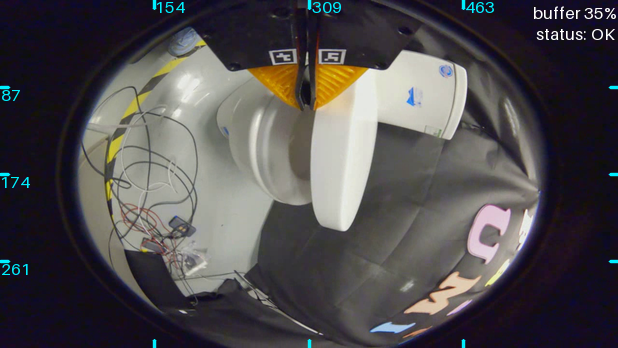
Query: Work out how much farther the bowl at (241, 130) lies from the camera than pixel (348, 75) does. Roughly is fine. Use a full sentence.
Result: Measured from the camera, the bowl at (241, 130) sits behind pixel (348, 75) by 13 cm.
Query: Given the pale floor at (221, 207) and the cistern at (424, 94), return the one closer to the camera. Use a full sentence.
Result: Between the pale floor at (221, 207) and the cistern at (424, 94), the one closer to the camera is the cistern.
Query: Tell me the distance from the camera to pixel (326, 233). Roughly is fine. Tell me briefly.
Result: Pixel (326, 233) sits 63 cm from the camera.
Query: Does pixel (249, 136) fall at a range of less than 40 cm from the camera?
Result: Yes
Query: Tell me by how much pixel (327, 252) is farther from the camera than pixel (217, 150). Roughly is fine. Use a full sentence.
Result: Along the depth axis, pixel (327, 252) lies beyond pixel (217, 150) by 9 cm.
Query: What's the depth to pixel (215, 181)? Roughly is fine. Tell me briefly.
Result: The photo places pixel (215, 181) at a depth of 54 cm.
